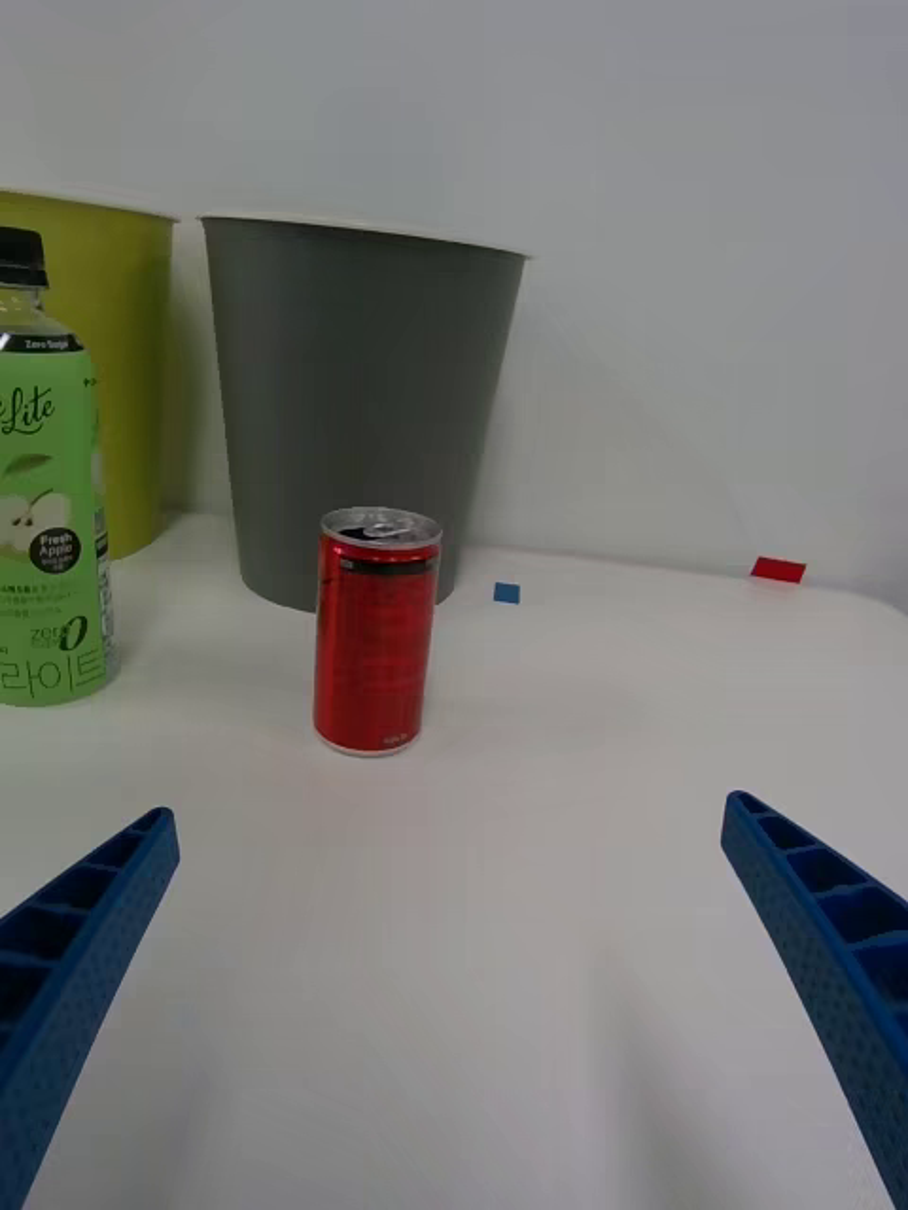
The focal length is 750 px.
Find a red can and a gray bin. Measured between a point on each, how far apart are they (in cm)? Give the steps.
Red can: pixel (377, 587), depth ≈ 31.0 cm
Gray bin: pixel (326, 367), depth ≈ 41.3 cm
Offset in the image plane ≈ 13.1 cm
Depth offset = 41.3 − 31.0 = 10.3 cm
Total distance = √(offset in the image plane² + depth offset²) = √(13.1² + 10.3²) = 16.7 cm
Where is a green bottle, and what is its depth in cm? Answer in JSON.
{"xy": [55, 587], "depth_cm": 33.1}
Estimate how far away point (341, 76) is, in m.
0.511
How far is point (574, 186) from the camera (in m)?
0.535
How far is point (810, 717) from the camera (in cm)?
42.9
